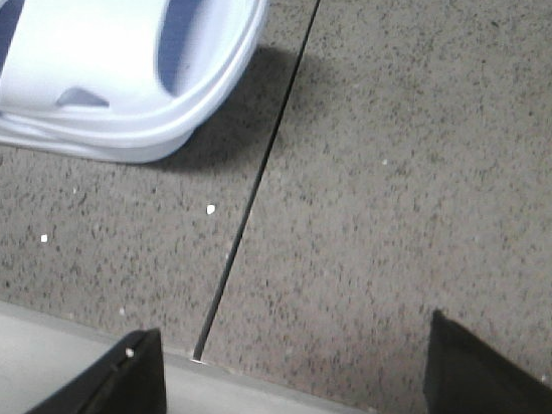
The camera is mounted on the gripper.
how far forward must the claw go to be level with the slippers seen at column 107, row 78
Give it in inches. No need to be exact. 6
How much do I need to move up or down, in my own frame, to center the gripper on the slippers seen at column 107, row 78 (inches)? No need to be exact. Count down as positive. -2
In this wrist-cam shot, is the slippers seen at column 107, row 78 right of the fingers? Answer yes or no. No.
